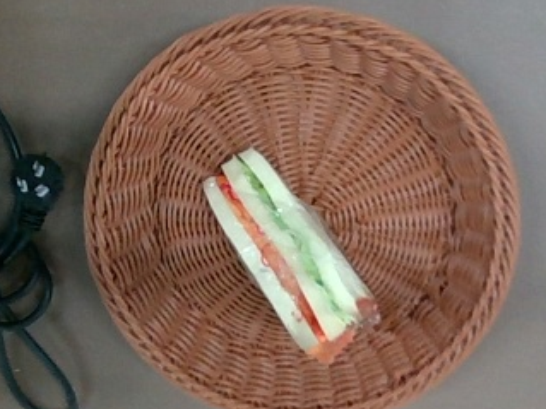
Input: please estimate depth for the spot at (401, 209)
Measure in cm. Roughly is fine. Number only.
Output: 47
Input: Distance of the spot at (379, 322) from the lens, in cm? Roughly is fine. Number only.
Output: 50
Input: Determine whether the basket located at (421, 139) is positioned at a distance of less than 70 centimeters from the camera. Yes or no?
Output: yes
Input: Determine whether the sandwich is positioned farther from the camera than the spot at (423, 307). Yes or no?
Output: no
